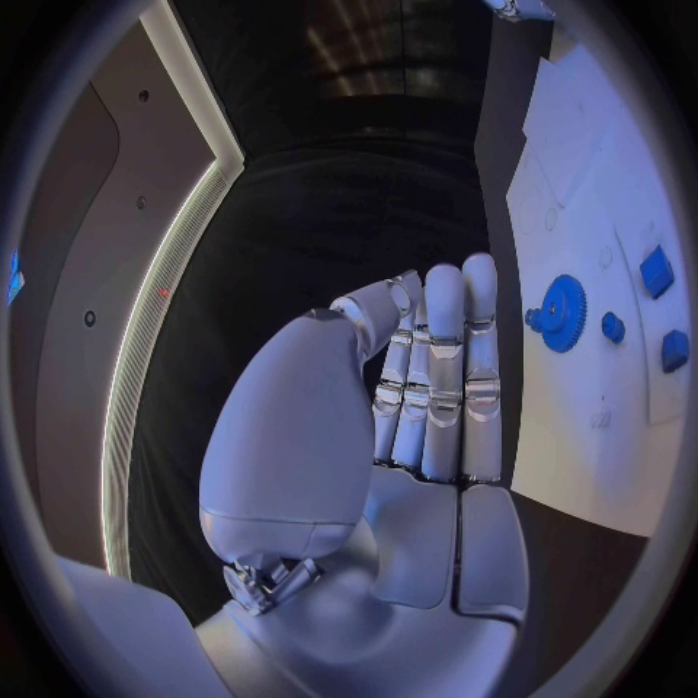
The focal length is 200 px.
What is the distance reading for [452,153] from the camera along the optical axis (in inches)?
33.82

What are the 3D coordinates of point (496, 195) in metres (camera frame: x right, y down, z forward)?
(0.303, -0.259, 0.300)

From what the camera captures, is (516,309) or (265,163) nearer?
(516,309)

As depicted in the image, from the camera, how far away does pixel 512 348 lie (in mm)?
232

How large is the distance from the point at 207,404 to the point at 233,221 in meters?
0.908

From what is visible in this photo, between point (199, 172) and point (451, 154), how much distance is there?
5.711 ft

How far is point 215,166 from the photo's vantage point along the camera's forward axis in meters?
1.078

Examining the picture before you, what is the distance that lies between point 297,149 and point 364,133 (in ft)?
1.627

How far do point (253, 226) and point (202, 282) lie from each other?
0.397m

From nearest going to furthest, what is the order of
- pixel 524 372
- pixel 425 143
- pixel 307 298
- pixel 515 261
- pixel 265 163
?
pixel 524 372 → pixel 515 261 → pixel 307 298 → pixel 425 143 → pixel 265 163

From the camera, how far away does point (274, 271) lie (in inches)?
32.16

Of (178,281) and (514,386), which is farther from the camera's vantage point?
(178,281)

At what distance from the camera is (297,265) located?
2.614 feet

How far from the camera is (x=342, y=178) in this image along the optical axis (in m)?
0.914

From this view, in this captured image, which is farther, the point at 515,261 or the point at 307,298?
the point at 307,298

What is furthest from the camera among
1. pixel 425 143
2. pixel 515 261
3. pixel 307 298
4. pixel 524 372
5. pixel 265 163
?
pixel 265 163

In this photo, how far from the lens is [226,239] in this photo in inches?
38.77

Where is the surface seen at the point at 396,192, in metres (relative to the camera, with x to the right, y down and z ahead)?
(0.210, -0.601, 0.818)

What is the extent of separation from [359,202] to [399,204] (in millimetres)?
184

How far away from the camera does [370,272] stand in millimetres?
720

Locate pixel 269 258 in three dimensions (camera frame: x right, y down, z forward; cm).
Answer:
(-39.0, -34.5, 84.6)

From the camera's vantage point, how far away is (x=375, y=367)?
0.596 m

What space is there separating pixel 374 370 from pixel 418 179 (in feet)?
2.679
